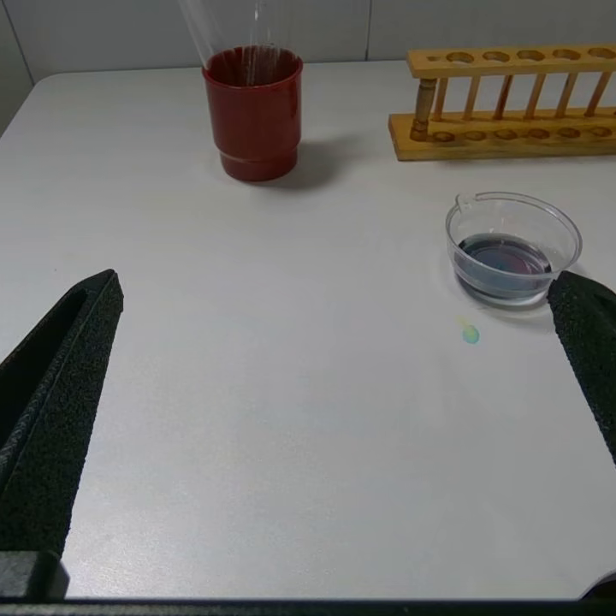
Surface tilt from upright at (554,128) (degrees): 89°
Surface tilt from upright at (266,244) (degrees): 90°
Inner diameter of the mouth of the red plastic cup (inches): 3 inches
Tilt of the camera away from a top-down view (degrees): 42°
